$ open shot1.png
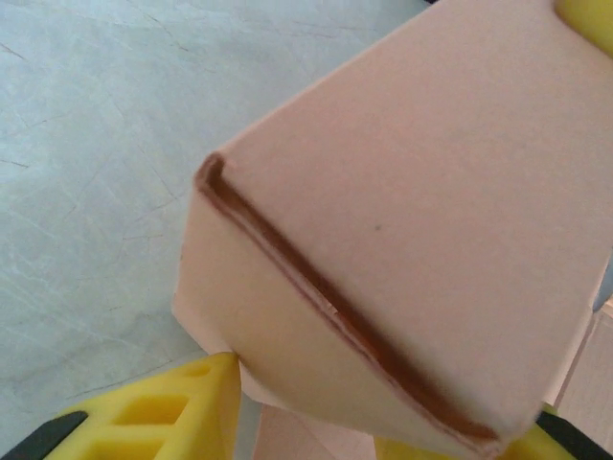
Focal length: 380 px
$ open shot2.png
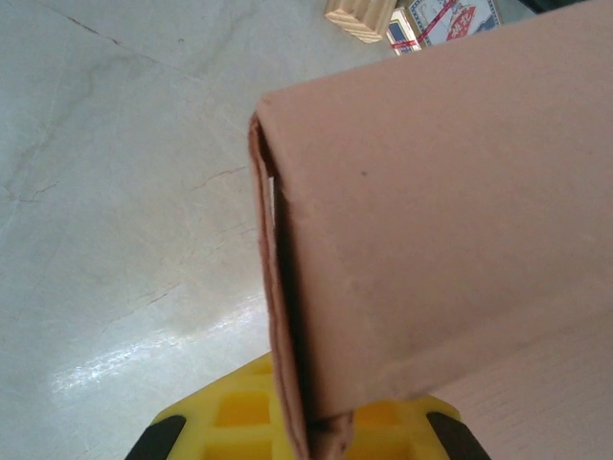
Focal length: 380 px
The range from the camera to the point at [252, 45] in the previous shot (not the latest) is 17.8 centimeters.
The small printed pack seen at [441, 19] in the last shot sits 19.0 centimeters from the camera.
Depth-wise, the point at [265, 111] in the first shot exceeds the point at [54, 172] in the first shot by 3.4 centimeters.
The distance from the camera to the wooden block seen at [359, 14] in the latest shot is 17.2 centimeters.
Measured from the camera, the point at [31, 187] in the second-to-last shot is 13.1 centimeters away.
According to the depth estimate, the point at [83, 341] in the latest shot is 16.7 centimeters from the camera.
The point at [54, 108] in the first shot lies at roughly 14.2 centimeters from the camera.
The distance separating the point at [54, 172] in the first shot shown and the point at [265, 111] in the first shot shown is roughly 8.7 centimeters.
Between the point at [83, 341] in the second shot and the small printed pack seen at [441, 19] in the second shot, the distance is 23.2 centimeters.
